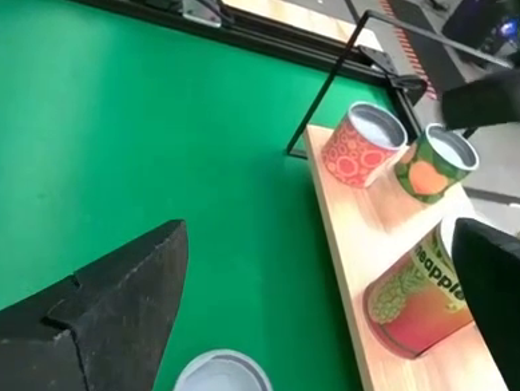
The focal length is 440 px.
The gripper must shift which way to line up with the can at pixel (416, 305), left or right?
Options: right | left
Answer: right
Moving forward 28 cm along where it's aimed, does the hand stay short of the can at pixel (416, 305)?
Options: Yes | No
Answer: No
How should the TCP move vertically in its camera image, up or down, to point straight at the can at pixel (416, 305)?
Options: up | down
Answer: down
